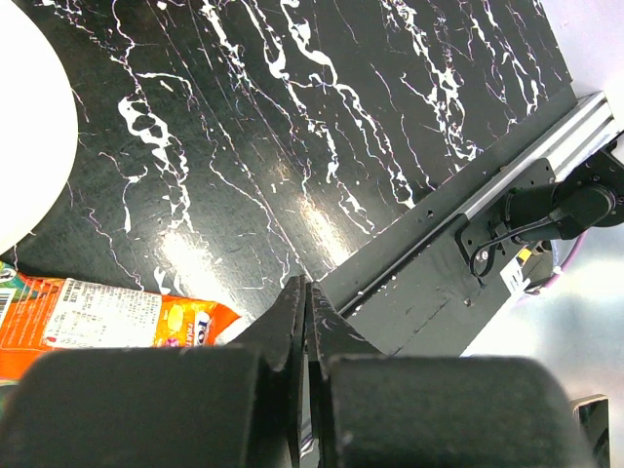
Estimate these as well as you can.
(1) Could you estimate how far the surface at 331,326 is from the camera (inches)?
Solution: 3.7
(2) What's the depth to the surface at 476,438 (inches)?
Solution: 1.2
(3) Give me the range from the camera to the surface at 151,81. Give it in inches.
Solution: 11.2
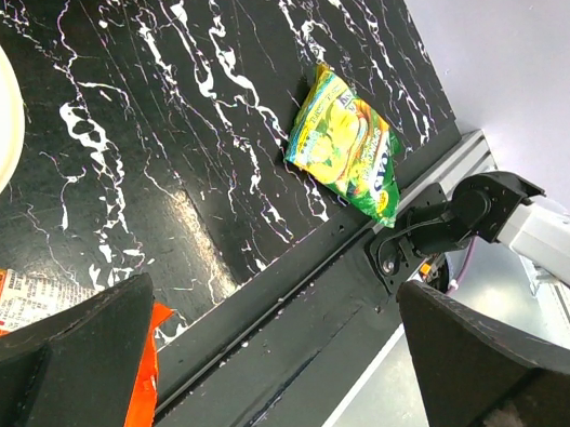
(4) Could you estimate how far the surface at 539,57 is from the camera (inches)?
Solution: 25.5
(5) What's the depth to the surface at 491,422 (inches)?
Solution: 3.3
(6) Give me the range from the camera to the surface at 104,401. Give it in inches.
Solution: 4.1
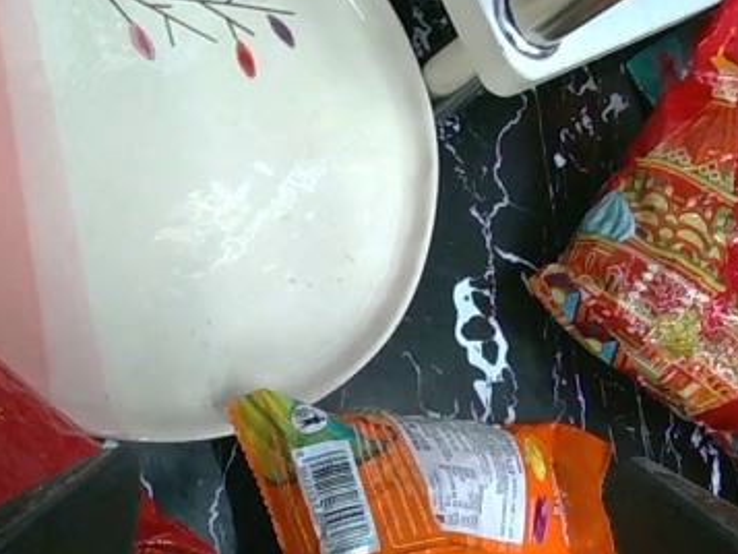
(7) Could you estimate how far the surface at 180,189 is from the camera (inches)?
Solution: 10.5
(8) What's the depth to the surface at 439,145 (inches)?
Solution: 13.3
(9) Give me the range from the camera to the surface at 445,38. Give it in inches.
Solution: 13.9
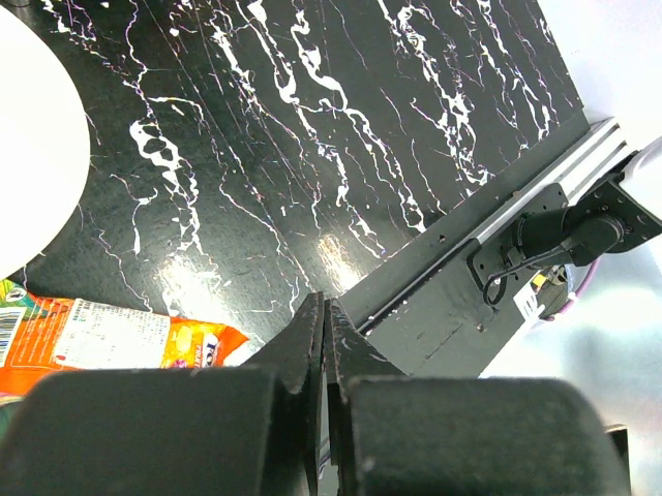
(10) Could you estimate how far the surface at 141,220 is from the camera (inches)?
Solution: 11.5
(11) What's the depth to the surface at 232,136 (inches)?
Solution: 13.0
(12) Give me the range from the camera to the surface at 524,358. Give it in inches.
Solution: 18.2
